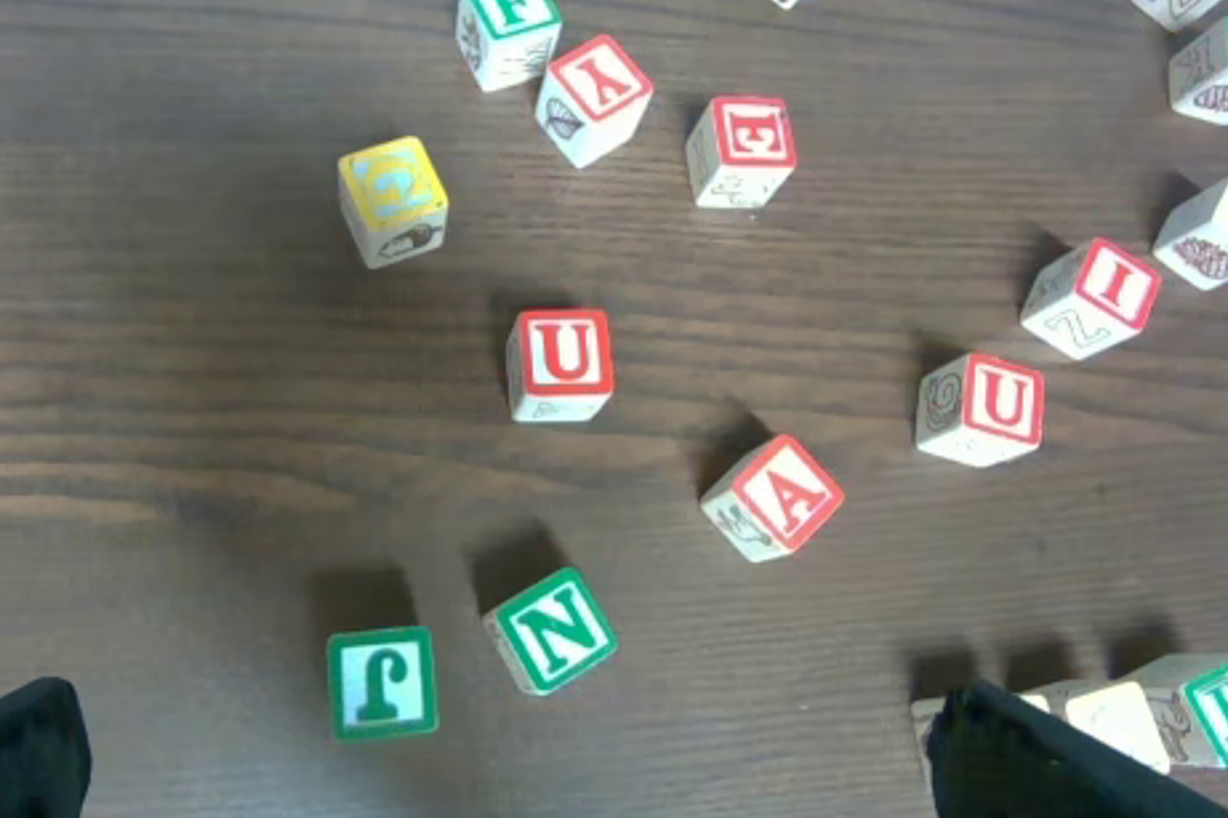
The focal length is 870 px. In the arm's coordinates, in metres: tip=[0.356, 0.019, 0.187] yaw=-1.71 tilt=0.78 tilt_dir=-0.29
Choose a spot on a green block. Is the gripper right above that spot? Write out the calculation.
Green block: pixel (379, 659)
Where the gripper would land: (413, 716)
Offset right in the picture ≈ -0.010 m
Offset up in the picture ≈ 0.016 m
Picture right, in the arm's axes = (cos(yaw), sin(yaw)) = (cos(-1.71), sin(-1.71)) = (-0.139, -0.990)
Picture up, in the arm's axes = (-sin(yaw), cos(yaw)) = (0.990, -0.139)
Move = offset right × picture right + offset up × picture up = -0.010 × (-0.139, -0.990) + 0.016 × (0.990, -0.139) = (0.017, 0.008) m
New position = tip + move = (0.356, 0.019) + (0.017, 0.008) = (0.373, 0.027) m
Distance to move = √(0.017² + 0.008²) = 0.019 m
Lined up (within 0.02 m)? 0.019 < 0.02, so yes
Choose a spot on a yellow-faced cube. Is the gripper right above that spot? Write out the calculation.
Yellow-faced cube: pixel (392, 185)
Where the gripper would land: (413, 716)
Offset right in the picture ≈ -0.015 m
Offset up in the picture ≈ 0.173 m
Picture right, in the arm's axes = (cos(yaw), sin(yaw)) = (cos(-1.71), sin(-1.71)) = (-0.139, -0.990)
Picture up, in the arm's axes = (-sin(yaw), cos(yaw)) = (0.990, -0.139)
Move = offset right × picture right + offset up × picture up = -0.015 × (-0.139, -0.990) + 0.173 × (0.990, -0.139) = (0.173, -0.009) m
New position = tip + move = (0.356, 0.019) + (0.173, -0.009) = (0.529, 0.010) m
Distance to move = √(0.173² + (-0.009)²) = 0.173 m
Lined up (within 0.02 m)? 0.173 ≥ 0.02, so no
